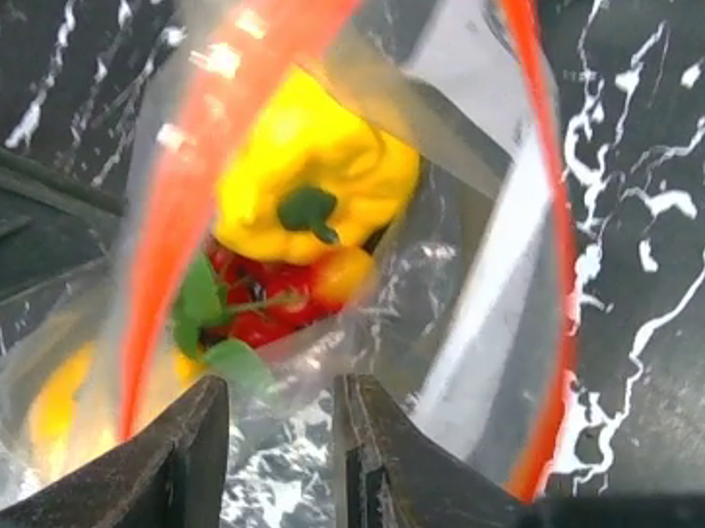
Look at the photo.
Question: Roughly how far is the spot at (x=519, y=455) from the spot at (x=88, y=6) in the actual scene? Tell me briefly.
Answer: The 3D distance between the spot at (x=519, y=455) and the spot at (x=88, y=6) comes to 32.3cm.

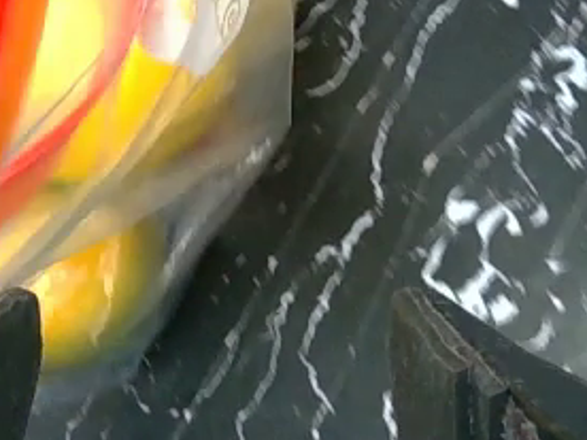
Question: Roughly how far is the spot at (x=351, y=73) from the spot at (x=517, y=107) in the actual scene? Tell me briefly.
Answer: The 3D distance between the spot at (x=351, y=73) and the spot at (x=517, y=107) comes to 6.0cm.

